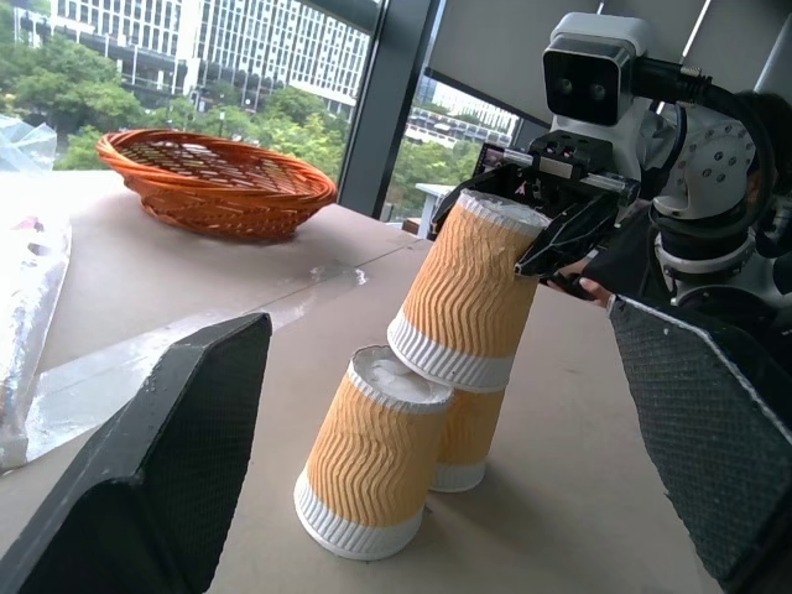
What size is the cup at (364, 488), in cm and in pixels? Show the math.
True size ≈ 8.9 cm
Endpoints: (336, 553), (415, 373)
Size in the image = √((415 - 336)² + (553 - 373)²) = 197 px
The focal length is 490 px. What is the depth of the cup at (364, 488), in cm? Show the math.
Depth = focal length · true size / size in the image = 490 · 8.9 / 197 = 22.1 cm
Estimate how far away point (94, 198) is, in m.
0.51
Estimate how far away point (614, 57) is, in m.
0.22
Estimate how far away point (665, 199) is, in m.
0.33
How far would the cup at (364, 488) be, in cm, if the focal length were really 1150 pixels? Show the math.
Depth = focal length · true size / size in the image = 1150 · 8.9 / 197 = 52.0 cm
